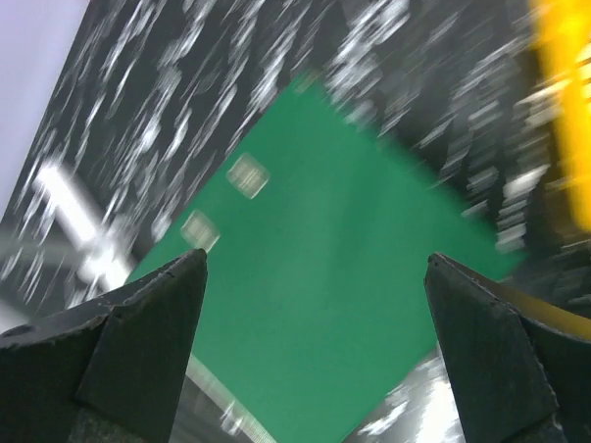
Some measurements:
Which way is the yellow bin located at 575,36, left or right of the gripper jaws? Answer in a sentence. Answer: The side of the gripper that the yellow bin located at 575,36 is on is the right.
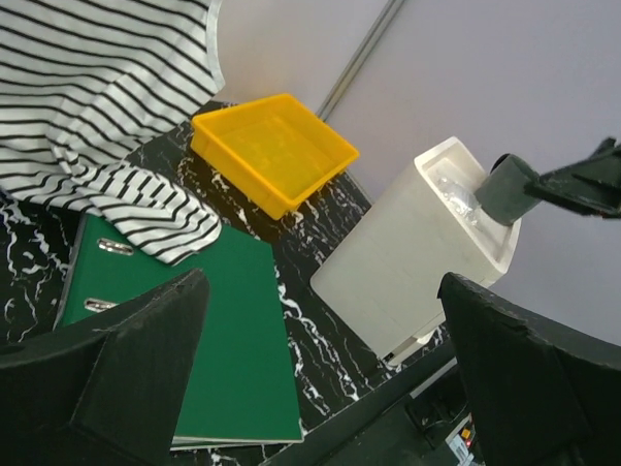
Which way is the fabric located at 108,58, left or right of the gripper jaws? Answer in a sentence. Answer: The side of the gripper that the fabric located at 108,58 is on is the left.
